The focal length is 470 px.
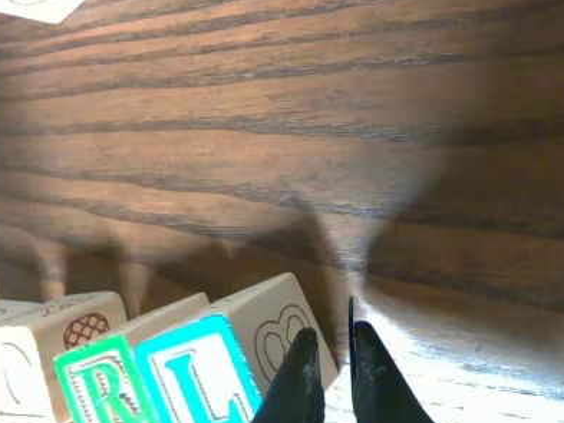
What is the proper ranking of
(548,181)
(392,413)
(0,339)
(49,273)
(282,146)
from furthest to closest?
(49,273), (0,339), (282,146), (548,181), (392,413)

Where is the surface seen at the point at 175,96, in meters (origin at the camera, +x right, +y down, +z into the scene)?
(-0.029, -0.032, 0.132)

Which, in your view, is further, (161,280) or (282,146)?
(161,280)

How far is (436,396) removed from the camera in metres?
0.107

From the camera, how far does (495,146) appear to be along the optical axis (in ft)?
0.302

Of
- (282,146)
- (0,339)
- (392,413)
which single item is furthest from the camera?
(0,339)

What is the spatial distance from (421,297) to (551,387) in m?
0.032

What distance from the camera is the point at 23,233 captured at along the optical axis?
176mm

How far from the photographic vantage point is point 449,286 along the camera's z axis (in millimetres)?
101

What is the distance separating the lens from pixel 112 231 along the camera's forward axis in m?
0.152

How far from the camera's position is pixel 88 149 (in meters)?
0.153

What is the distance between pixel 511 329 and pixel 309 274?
0.159 feet

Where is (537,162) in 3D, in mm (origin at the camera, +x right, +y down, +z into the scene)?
(51, -10, 89)

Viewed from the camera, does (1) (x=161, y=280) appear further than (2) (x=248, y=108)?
Yes

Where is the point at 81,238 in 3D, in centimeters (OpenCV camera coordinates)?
(-6.6, 0.9, 16.0)

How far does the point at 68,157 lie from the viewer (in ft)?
0.517

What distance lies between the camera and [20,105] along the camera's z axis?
166 mm

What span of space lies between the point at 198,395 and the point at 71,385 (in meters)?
0.042

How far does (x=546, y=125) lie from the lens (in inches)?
3.42

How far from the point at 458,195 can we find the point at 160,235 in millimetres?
87

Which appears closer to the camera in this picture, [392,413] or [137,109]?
[392,413]

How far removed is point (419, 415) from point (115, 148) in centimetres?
11.9

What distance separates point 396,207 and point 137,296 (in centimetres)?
8.9
